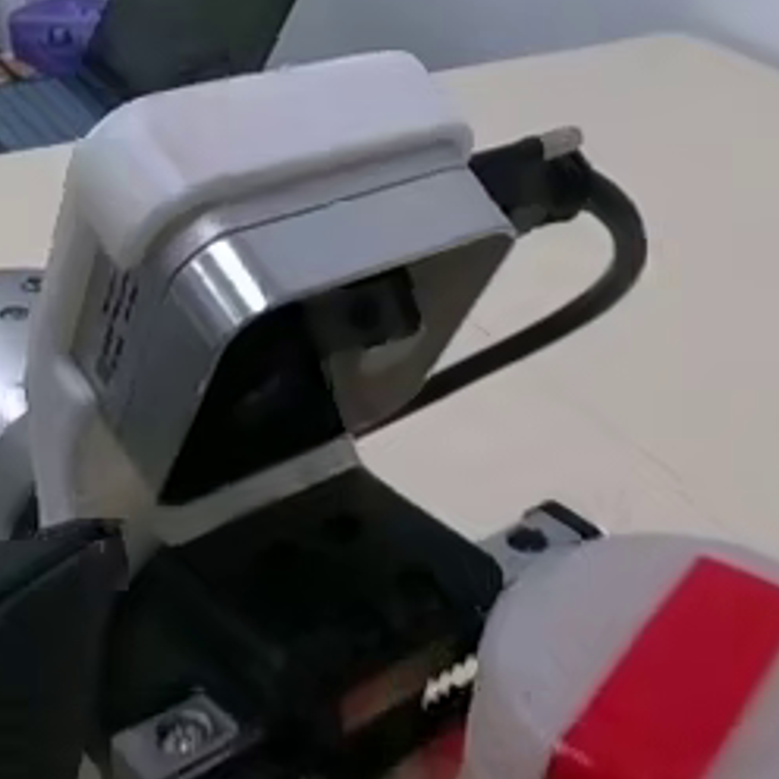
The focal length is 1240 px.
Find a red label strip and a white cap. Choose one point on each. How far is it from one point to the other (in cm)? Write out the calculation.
Red label strip: at (629, 768), depth ≈ 9.8 cm
White cap: at (686, 736), depth ≈ 9.9 cm
Offset in the image plane ≈ 0.5 cm
Depth offset = 9.9 - 9.8 = 0.1 cm
Straight-line distance = √(offset in the image plane² + depth offset²) = √(0.5² + 0.1²) = 0.5 cm
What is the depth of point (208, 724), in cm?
15.0
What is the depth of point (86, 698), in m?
0.093
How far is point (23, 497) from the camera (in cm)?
18.8
